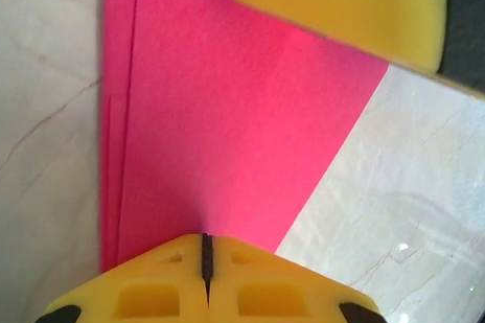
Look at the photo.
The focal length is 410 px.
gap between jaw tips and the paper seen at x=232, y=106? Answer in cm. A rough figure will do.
4 cm.
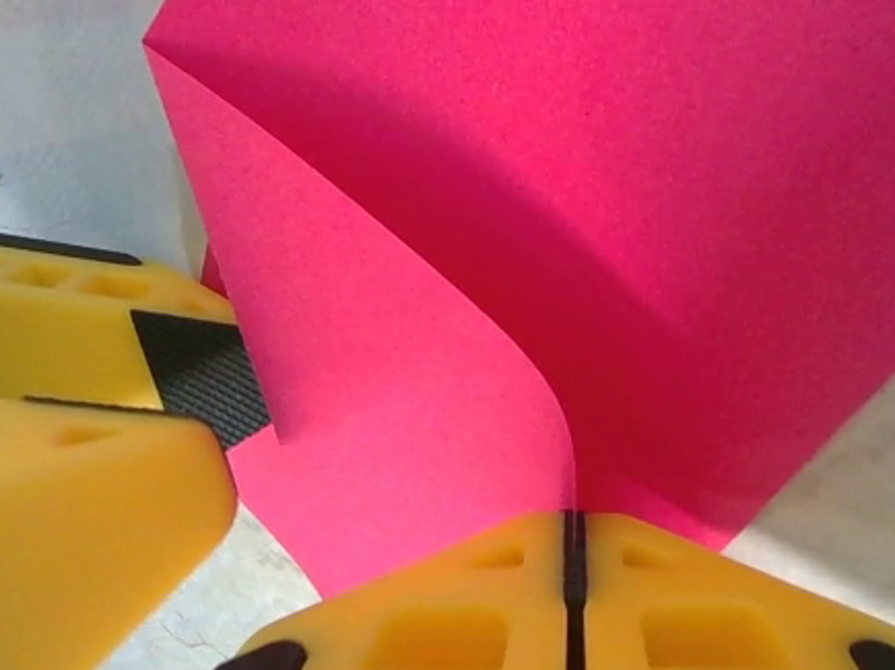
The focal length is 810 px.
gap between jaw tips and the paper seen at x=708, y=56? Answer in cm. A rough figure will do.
6 cm.
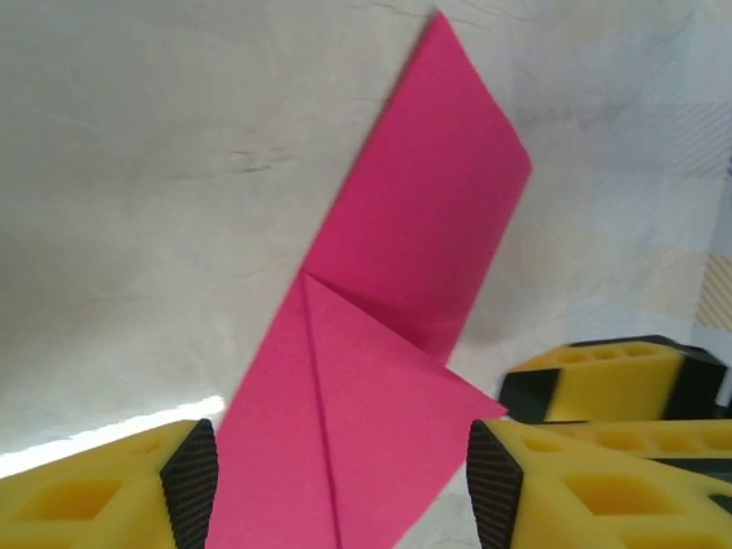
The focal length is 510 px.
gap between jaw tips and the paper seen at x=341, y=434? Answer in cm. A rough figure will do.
9 cm.
